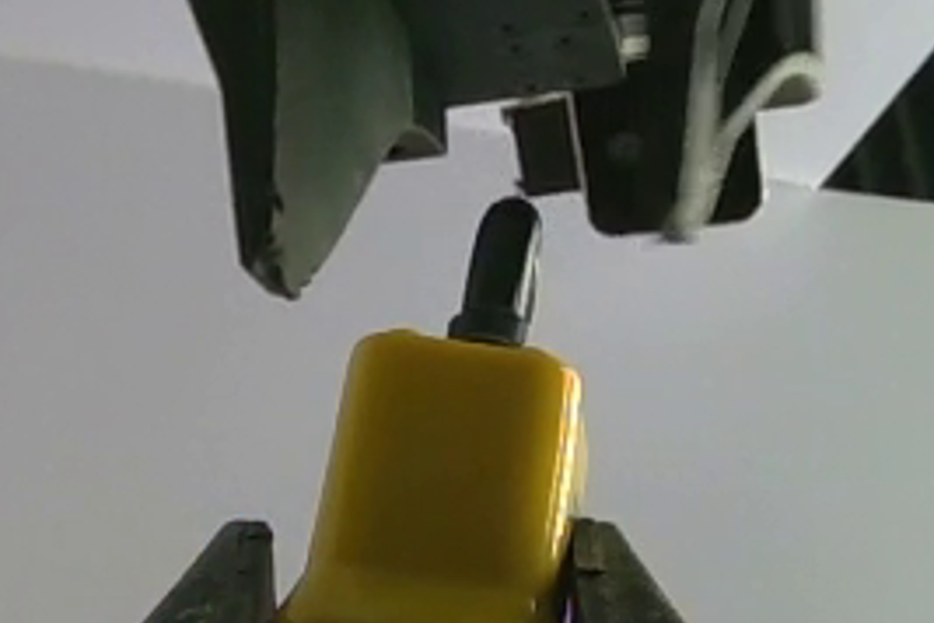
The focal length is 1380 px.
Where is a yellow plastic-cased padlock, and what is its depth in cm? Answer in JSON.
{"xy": [456, 467], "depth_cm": 12.8}
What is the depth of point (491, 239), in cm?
17.6
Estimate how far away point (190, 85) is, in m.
0.974
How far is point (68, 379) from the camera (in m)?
0.833
